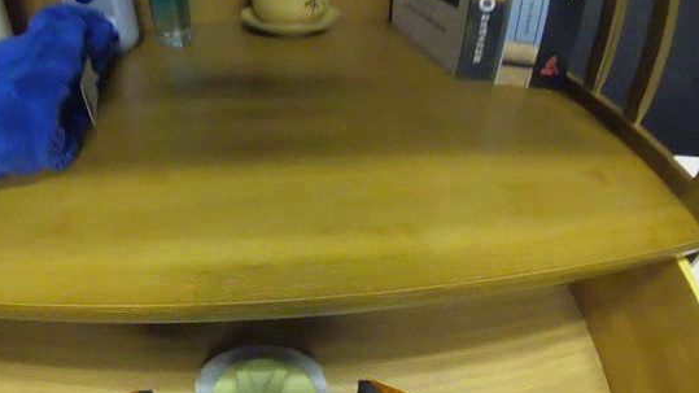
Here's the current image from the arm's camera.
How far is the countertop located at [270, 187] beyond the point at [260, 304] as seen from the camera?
0.049 metres.

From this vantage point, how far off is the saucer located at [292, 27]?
0.345 metres.

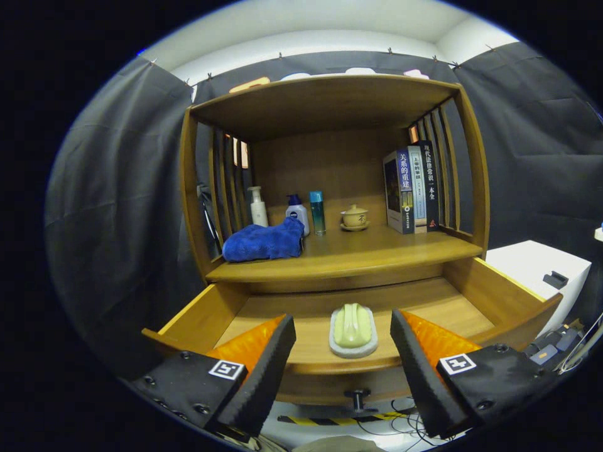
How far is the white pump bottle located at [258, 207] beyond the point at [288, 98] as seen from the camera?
0.251 metres.

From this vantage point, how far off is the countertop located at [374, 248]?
0.410 metres.

